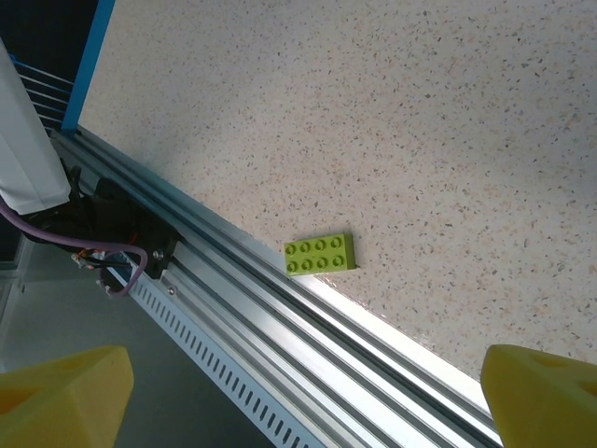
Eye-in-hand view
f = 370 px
To get my fingers lined up with the edge-on lime brick, which way and how far do I move sideways? Right: 2.2 centimeters.
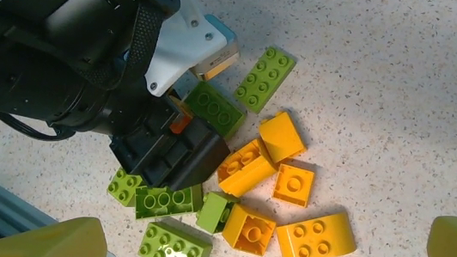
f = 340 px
To get my fingers lined up with the green brick seen at (182, 253), which way and how far do I move sideways? Left: 7.3 centimeters.
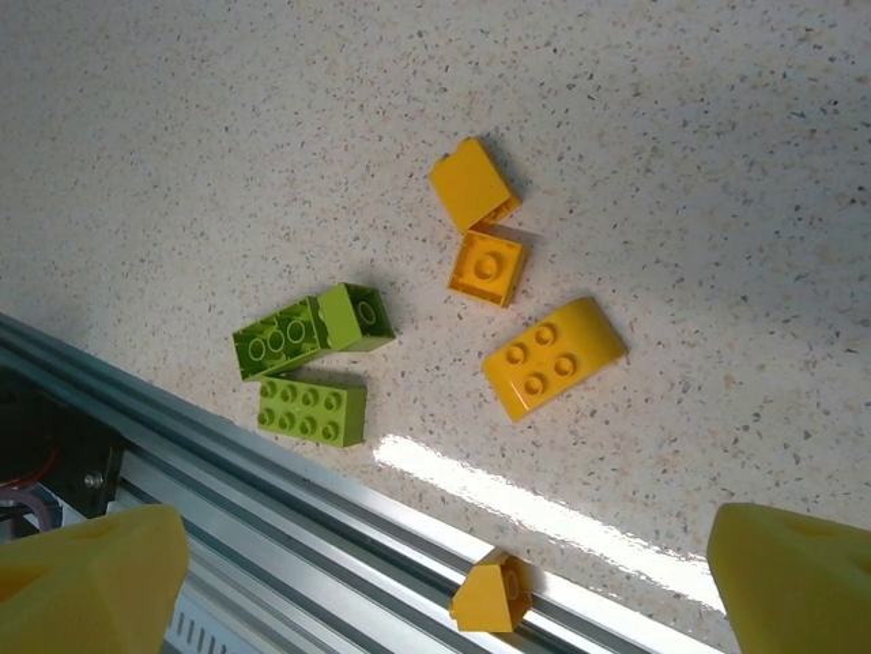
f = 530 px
To get my fingers lined up with the orange square lego seen at (477, 196), which way and how far do I move sideways? Right: 1.7 centimeters.
